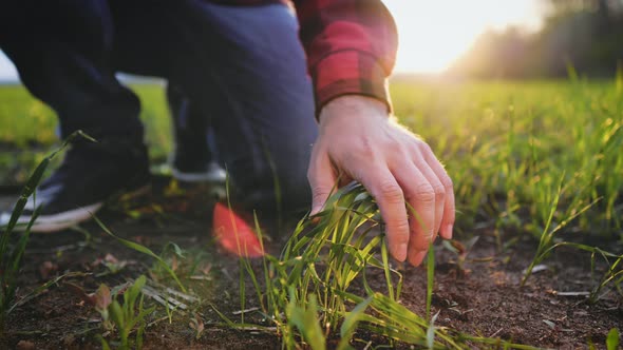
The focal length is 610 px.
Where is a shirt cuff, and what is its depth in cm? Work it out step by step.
Pixel: (348, 78)
Edge pixels: (312, 77), (386, 79)
Span in the image = √((386 − 312)² + (79 − 77)²) = 74 px
Actual span ≈ 8.3 cm
Depth = focal length × actual span / span in the image = 610 × 8.3 / 74 = 68.4 cm
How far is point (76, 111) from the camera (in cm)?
94.1
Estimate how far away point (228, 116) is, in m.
0.995
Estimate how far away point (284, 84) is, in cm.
98.9
